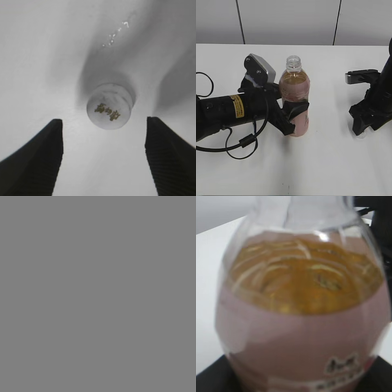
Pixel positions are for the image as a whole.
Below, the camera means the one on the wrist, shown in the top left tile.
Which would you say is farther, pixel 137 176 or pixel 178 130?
pixel 137 176

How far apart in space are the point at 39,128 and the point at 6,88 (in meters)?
0.04

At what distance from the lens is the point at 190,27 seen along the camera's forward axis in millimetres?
106

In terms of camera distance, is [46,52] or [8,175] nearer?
[8,175]

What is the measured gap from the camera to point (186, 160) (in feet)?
0.25

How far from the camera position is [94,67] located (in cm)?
12.8

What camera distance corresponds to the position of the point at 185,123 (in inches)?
5.16

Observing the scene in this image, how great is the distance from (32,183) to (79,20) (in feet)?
0.29

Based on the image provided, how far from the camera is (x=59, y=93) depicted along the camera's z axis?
5.57 inches

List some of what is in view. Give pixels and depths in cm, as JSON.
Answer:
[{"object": "white cap", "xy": [109, 105], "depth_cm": 12.4}]

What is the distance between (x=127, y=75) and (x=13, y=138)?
109 mm

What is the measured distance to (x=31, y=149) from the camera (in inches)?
3.36

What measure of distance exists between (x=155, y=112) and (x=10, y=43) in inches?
4.17

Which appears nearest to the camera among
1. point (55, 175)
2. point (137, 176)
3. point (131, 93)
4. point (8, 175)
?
point (8, 175)

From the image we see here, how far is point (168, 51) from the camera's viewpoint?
0.374ft

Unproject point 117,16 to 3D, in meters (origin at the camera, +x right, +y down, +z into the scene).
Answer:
(0.011, -0.046, 0.112)

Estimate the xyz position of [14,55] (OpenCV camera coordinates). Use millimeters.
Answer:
(-56, -29, 136)

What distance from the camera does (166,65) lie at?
0.12 meters
